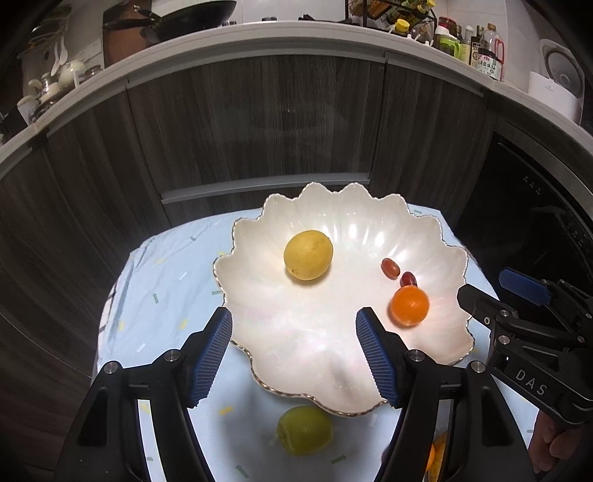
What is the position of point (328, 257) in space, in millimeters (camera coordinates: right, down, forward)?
(39, 5, 253)

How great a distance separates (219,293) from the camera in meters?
0.269

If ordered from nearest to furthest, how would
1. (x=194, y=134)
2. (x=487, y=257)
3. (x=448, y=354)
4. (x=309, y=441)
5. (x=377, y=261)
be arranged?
(x=309, y=441), (x=448, y=354), (x=377, y=261), (x=194, y=134), (x=487, y=257)

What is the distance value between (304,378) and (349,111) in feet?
1.714

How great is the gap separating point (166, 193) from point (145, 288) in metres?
0.369

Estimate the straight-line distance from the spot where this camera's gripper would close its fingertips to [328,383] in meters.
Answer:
0.101

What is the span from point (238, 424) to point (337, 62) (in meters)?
0.611

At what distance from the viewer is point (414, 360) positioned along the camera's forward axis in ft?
0.225

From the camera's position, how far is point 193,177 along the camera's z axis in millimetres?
519

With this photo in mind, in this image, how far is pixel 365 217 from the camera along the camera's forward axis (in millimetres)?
307

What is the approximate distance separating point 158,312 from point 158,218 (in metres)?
0.452

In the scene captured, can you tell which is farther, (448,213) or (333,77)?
(448,213)

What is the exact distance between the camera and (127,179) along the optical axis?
18.71 inches

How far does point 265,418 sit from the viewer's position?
0.566 feet

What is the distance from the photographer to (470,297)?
4.71 inches

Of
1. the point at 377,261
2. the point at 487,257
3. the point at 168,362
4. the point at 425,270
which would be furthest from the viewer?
the point at 487,257

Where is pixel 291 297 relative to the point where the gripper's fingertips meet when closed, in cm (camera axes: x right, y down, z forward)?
(-0.2, 1.7, 13.1)

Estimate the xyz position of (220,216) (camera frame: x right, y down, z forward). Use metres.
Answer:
(-0.124, -0.061, 0.372)

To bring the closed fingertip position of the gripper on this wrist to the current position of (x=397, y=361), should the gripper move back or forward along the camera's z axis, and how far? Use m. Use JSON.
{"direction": "back", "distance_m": 0.060}

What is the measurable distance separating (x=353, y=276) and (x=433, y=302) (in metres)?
0.108

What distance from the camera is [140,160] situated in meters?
0.449

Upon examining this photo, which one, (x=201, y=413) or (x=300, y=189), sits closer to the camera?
(x=201, y=413)

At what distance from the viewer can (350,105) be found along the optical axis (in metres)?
0.431

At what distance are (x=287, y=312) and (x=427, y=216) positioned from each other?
0.714 ft

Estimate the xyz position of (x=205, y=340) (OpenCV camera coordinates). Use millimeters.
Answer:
(-36, 36, 84)

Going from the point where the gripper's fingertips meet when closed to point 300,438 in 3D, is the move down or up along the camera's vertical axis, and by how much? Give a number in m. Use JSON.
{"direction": "down", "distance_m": 0.108}

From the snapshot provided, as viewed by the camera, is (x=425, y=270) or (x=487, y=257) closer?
(x=425, y=270)
